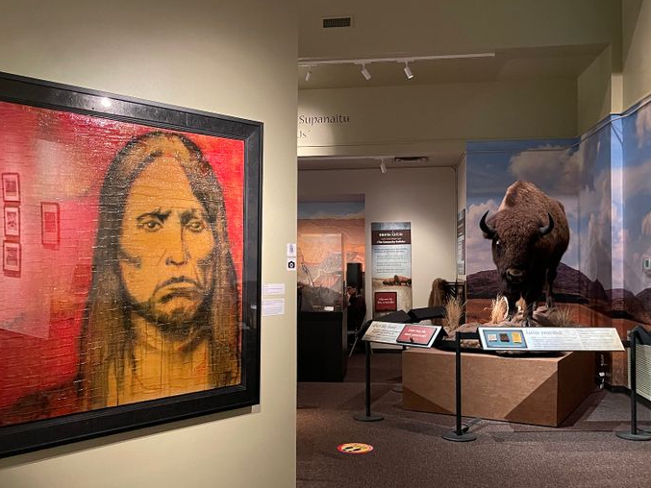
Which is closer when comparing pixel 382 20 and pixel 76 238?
pixel 76 238

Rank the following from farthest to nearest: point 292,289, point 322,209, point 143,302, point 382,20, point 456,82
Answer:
point 322,209, point 456,82, point 382,20, point 292,289, point 143,302

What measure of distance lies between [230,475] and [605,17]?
691 centimetres

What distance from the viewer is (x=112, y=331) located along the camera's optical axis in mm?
2648

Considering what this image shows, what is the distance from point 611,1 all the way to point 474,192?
10.4 feet

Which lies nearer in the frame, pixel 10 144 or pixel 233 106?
pixel 10 144

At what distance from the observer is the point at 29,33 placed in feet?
8.07

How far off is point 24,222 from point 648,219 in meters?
6.42

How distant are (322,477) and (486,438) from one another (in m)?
1.76

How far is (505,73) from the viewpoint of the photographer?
930 cm

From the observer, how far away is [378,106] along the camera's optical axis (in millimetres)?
10005

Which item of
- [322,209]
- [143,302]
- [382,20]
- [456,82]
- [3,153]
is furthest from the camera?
[322,209]

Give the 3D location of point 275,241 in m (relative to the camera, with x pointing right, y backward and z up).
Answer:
(-0.26, -3.35, 0.01)

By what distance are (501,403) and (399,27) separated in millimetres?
4624

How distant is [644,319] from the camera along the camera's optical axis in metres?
6.96

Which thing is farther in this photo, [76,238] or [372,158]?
[372,158]

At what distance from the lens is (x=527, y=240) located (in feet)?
28.5

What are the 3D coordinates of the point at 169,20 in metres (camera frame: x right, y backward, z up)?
(-0.71, -2.92, 1.02)

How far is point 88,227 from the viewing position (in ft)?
8.50

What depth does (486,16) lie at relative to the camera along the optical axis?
7738 mm

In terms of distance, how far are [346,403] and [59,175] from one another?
5249 millimetres

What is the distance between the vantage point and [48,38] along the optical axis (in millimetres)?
2515

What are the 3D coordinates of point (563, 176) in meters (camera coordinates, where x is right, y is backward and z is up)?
(3.43, -9.30, 0.98)
